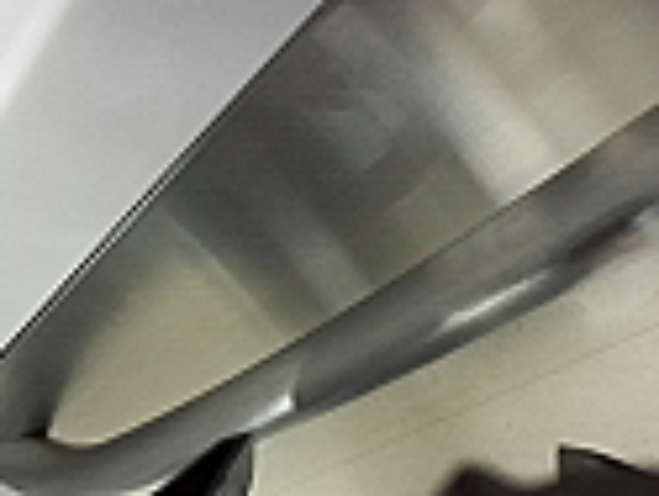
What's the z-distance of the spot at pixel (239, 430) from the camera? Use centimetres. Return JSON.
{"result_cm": 14.8}
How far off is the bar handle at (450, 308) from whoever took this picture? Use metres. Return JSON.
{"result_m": 0.119}
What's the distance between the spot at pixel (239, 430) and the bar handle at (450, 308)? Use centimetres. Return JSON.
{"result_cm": 7.7}
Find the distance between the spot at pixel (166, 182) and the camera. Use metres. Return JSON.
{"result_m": 0.104}
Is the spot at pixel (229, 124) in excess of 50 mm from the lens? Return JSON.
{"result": true}
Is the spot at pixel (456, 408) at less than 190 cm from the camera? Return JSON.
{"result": true}
